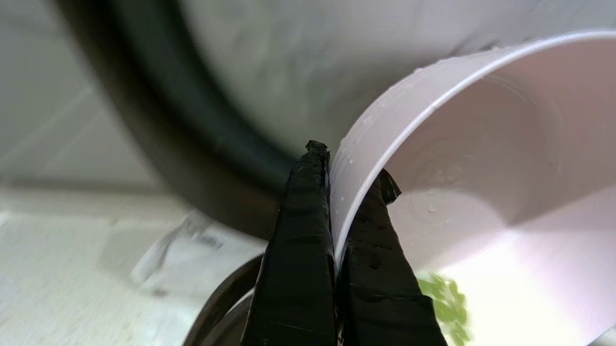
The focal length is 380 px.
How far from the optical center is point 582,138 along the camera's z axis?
0.481 ft

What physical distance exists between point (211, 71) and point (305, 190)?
0.220m

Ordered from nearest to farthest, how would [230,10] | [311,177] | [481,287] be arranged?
1. [311,177]
2. [481,287]
3. [230,10]

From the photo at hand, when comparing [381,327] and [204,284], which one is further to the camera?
[204,284]

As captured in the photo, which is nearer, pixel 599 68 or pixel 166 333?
pixel 599 68

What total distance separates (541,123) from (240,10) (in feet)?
0.696

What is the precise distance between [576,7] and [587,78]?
0.208 metres

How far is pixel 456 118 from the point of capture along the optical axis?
6.02 inches

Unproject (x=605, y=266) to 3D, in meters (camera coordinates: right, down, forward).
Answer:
(0.117, 0.037, 0.149)

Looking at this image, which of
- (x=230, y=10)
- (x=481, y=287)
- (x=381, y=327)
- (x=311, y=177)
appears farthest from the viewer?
(x=230, y=10)

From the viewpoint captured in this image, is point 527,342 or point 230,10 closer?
point 527,342

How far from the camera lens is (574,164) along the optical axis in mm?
153

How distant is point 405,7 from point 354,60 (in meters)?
0.051

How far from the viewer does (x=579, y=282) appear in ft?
0.501

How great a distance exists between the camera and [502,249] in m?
0.172

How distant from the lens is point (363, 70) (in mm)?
308

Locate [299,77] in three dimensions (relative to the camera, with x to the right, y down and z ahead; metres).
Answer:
(-0.007, -0.078, 0.309)

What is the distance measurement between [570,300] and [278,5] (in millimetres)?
246

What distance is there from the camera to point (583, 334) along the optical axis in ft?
0.478

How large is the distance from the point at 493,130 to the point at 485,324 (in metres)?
0.083

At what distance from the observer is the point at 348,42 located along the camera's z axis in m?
0.294

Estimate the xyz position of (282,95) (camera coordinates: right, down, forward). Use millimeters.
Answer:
(-22, -65, 318)

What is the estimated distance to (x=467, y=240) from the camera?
17.4 cm
